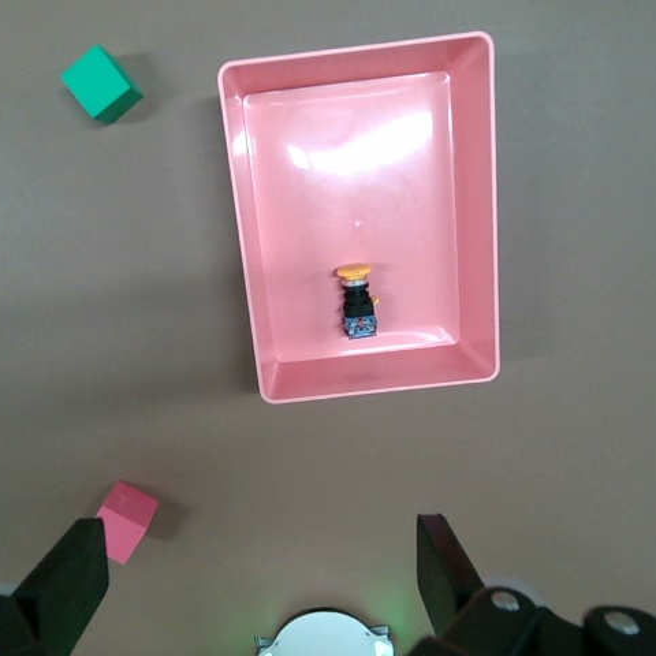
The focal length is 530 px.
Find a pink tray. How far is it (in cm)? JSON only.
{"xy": [362, 146], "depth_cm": 56.6}
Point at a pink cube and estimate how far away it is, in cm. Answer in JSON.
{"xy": [127, 509], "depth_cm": 63.4}
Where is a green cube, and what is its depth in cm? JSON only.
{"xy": [97, 81], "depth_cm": 50.7}
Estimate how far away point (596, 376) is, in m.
0.63
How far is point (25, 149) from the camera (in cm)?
56.8
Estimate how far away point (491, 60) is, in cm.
45.5
